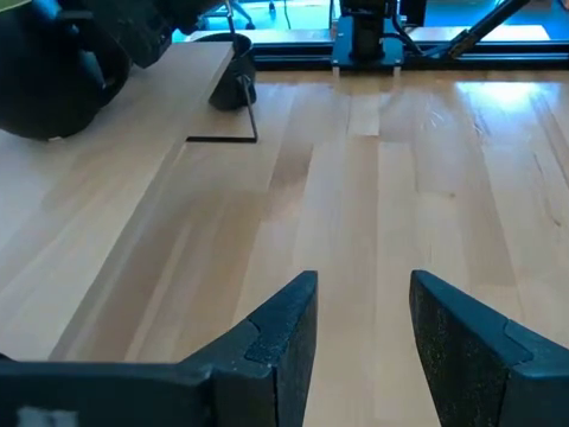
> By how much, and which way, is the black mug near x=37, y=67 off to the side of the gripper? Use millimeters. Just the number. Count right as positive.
-231
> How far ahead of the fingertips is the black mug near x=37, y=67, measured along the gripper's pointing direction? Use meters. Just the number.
0.213
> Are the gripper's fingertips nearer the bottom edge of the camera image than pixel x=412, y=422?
no
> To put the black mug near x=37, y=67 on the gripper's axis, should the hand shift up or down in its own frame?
up
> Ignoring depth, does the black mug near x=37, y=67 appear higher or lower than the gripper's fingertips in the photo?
higher
